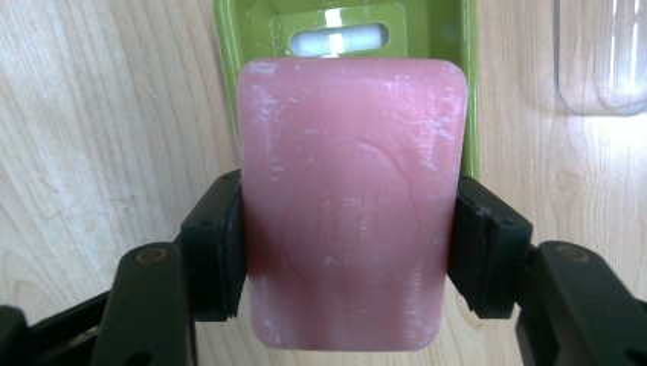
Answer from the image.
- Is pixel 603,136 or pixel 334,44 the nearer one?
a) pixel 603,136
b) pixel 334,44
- b
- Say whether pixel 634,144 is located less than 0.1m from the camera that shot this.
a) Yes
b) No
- b
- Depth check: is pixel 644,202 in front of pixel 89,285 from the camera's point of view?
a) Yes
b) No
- b
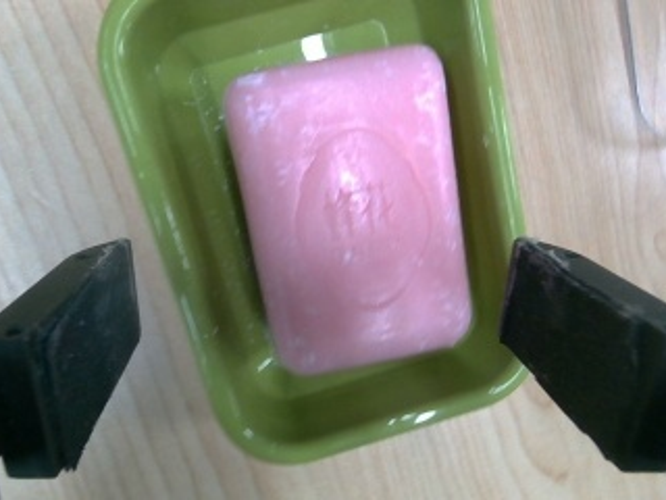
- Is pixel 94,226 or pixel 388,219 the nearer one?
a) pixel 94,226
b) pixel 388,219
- b
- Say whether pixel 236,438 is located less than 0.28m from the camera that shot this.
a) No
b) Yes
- b
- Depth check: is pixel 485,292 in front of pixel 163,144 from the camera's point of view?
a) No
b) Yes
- a
